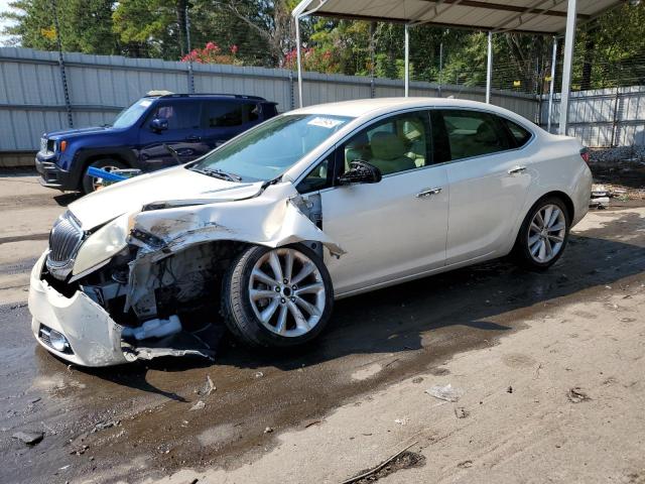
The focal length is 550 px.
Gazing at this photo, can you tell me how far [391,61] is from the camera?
27.9 m

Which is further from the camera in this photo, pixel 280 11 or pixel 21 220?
pixel 280 11

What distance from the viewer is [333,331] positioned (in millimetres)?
4379

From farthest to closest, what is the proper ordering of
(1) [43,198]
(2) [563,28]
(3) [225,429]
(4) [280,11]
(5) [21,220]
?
(4) [280,11] → (2) [563,28] → (1) [43,198] → (5) [21,220] → (3) [225,429]

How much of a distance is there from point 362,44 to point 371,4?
18950 millimetres

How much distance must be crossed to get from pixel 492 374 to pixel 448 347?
478mm

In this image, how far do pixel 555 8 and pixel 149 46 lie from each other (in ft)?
93.7

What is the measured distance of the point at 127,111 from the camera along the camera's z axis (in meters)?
10.6

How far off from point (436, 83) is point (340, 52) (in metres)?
8.97

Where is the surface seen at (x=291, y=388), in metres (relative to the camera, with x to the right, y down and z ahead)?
(-0.20, 0.93, 3.51)

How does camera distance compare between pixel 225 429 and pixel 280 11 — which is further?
pixel 280 11

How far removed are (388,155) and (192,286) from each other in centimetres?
192

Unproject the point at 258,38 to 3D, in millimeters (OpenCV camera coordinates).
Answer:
(-3955, -12549, 34125)

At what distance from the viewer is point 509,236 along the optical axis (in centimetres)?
528

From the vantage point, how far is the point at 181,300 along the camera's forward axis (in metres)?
3.95

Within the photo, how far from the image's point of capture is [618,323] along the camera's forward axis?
14.7ft

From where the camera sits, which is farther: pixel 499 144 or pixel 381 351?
pixel 499 144

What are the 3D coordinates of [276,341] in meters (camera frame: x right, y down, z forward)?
(-0.32, 0.68, 3.79)

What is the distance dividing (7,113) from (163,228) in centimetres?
1308

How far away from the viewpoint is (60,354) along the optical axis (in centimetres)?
369

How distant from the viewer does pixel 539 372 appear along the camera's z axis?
3654 mm

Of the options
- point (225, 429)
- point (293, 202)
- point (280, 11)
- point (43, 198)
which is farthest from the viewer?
point (280, 11)

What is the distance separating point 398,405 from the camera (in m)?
3.29
